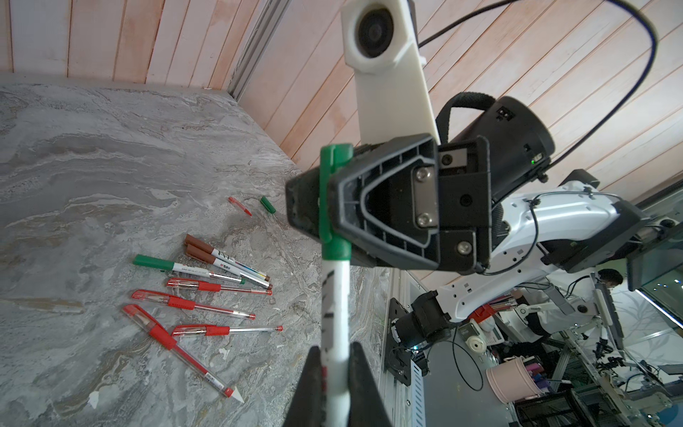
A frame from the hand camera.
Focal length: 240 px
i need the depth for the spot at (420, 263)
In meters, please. 0.119
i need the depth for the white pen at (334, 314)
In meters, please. 0.084
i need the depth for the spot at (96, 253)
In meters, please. 0.276
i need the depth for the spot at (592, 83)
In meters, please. 0.568
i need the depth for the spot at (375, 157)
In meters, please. 0.095
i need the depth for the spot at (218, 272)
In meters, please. 0.353
